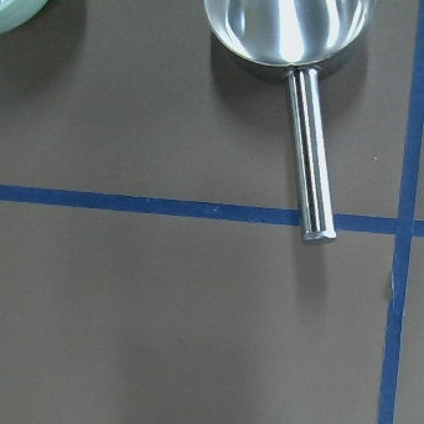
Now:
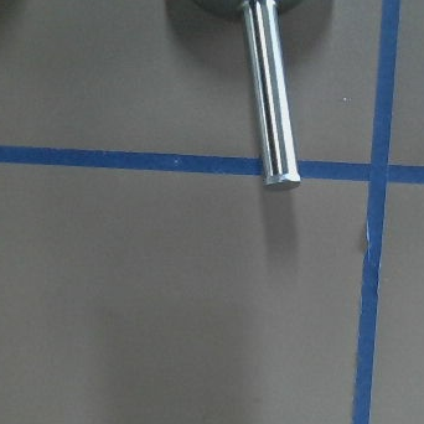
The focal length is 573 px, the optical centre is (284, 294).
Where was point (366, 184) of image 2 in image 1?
[392, 237]
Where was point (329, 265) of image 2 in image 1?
[355, 312]
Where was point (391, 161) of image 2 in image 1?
[416, 217]
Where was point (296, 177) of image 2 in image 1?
[333, 234]
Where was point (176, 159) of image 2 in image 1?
[215, 208]
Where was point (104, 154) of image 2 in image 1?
[148, 200]
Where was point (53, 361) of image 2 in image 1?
[90, 393]
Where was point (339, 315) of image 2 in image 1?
[363, 359]
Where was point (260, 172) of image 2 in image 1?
[296, 224]
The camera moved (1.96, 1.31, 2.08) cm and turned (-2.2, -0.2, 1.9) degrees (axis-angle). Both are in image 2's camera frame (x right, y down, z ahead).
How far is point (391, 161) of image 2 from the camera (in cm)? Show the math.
In image 1: (416, 217)
Lens distortion: small
With the camera's turn undone = (416, 217) rotated by (2.2, 0.2, -1.9) degrees = (416, 190)
Shift in y = 190 - 161 = 29 px
Pixels from centre = 190 - 294 = -104 px
Depth = (focal length * move down - pixels from centre * move ahead) / shift = (573 * 1.31 - (-104) * 2.08) / 29 = (750.63 - (-216.32)) / 29 = 966.95 / 29 = 33.3 cm
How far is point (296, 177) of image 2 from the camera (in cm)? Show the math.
In image 1: (333, 234)
Lens distortion: small
With the camera's turn undone = (333, 234) rotated by (2.2, 0.2, -1.9) degrees = (333, 210)
Shift in x = 333 - 296 = 37 px
Pixels from centre = 333 - 284 = 49 px
Depth = (focal length * move right - pixels from centre * move ahead) / shift = (573 * 1.96 - 49 * 2.08) / 37 = (1123.08 - 101.92) / 37 = 1021.16 / 37 = 27.6 cm
